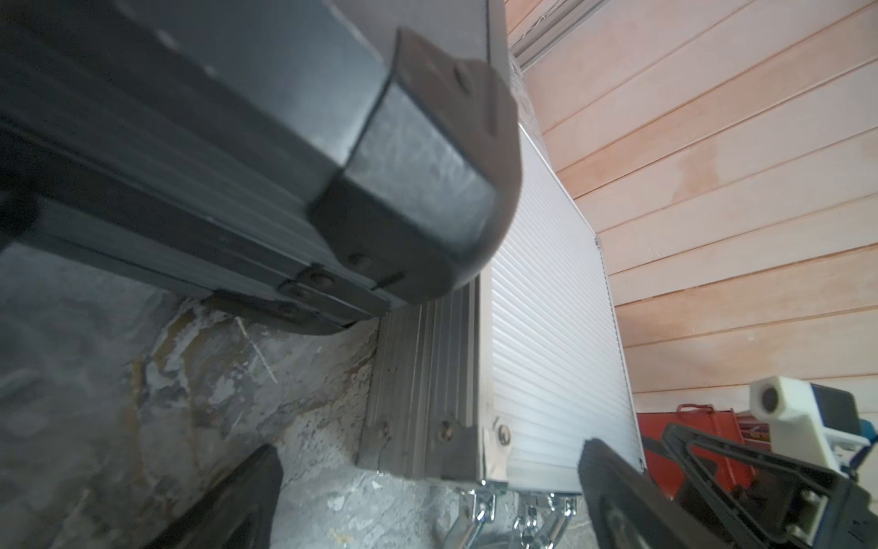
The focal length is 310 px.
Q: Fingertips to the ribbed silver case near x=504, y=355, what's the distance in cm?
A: 4.4 centimetres
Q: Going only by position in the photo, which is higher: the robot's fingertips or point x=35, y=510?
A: the robot's fingertips
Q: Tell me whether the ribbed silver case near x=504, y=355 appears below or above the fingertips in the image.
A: above
